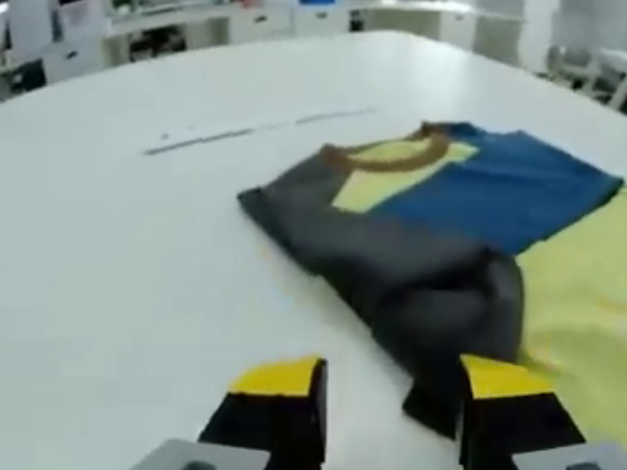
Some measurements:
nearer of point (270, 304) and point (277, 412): point (277, 412)
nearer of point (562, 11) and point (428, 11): point (428, 11)
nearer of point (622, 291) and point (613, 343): point (613, 343)
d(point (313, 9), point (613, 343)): 2.439 metres
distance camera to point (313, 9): 2.085 metres
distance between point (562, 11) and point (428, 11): 2.449 metres
